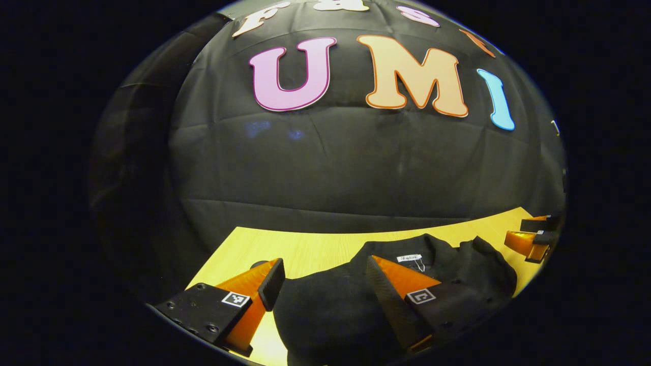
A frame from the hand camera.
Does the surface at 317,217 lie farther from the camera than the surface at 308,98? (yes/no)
yes

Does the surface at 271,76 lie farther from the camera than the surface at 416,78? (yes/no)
yes

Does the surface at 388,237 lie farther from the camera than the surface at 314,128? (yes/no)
no

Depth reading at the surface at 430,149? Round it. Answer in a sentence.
Looking through the camera, the surface at 430,149 is about 34 cm away.

